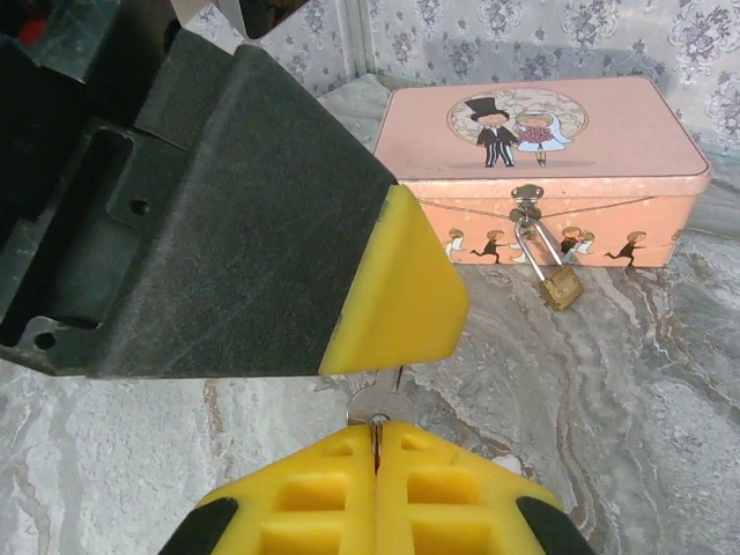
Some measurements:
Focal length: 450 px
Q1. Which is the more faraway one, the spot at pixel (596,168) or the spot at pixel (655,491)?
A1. The spot at pixel (596,168).

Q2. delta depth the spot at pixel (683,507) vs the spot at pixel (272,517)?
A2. 17.7 cm.

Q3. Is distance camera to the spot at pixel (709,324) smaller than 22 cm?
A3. No.

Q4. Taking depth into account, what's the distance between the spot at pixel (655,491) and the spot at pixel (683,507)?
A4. 1.4 cm.

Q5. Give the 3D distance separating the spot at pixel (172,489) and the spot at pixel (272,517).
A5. 26.3 cm.

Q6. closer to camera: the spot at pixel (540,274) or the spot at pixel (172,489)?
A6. The spot at pixel (172,489).

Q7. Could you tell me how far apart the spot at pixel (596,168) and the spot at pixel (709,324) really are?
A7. 13.6 cm.

